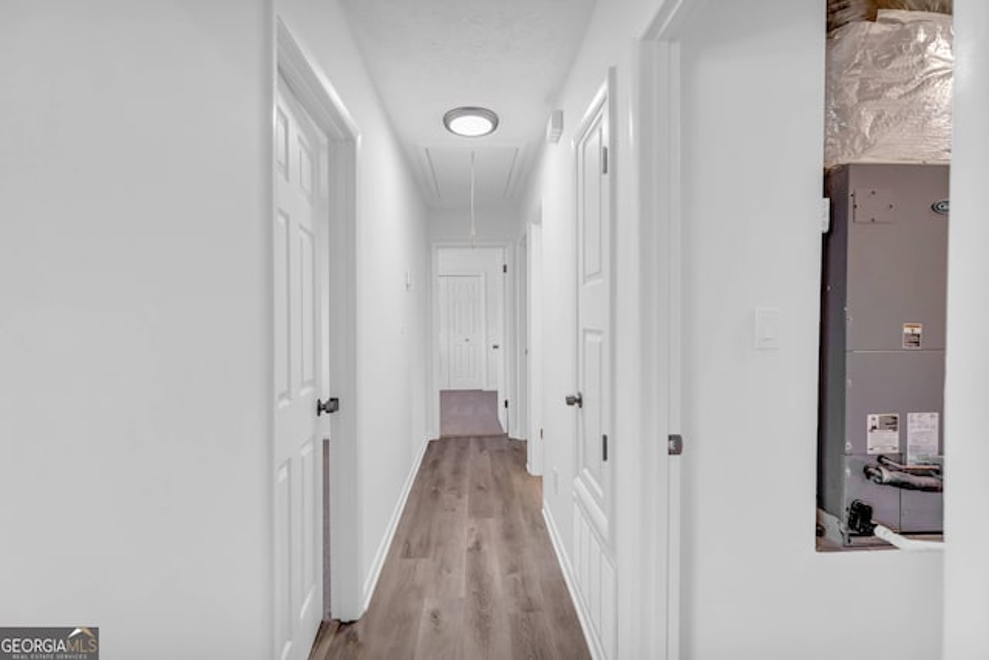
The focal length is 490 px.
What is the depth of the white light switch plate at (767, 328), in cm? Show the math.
Endpoints: (766, 307), (766, 349)
Physical span: about 11.8 cm
Span in pixels = 349 - 307 = 42 px
Depth = focal length * physical span / span in pixels = 490 * 11.8 / 42 = 137.7 cm
